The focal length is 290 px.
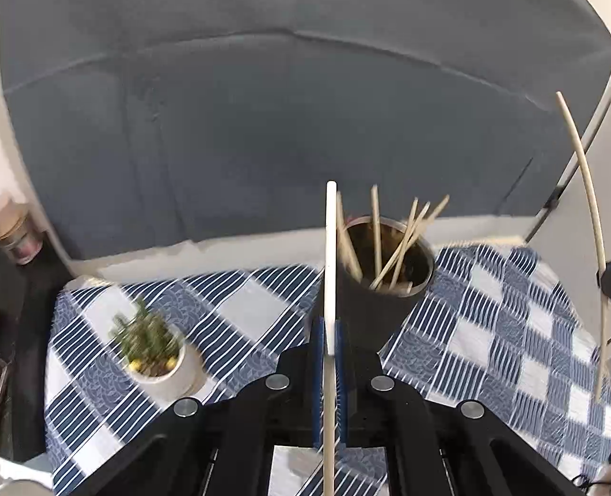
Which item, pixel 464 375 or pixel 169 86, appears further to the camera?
pixel 464 375

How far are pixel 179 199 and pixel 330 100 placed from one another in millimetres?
240

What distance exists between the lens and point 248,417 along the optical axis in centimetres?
6.6

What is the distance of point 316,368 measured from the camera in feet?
0.29

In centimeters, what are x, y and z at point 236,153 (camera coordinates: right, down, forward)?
(-8.9, -12.0, 35.5)

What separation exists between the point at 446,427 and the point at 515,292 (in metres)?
0.56

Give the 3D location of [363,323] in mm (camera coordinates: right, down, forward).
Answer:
(56, 74, 276)

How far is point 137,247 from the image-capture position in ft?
1.38

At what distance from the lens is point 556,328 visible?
1.373 feet

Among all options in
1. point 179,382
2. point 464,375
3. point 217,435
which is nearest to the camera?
point 217,435

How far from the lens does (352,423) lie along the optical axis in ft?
0.21

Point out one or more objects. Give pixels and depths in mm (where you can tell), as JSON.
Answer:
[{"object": "pale wooden chopstick", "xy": [330, 248]}, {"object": "white pot", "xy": [154, 357], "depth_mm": 248}, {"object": "black cup", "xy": [378, 310], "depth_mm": 256}, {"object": "blue-and-white patterned tablecloth", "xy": [494, 324], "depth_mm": 417}]

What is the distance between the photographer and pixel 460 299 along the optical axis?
1.458 ft

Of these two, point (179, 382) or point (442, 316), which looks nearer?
point (179, 382)

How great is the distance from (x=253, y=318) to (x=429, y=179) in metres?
0.38

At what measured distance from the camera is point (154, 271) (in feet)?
1.51

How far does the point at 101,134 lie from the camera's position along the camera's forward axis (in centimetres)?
27.3
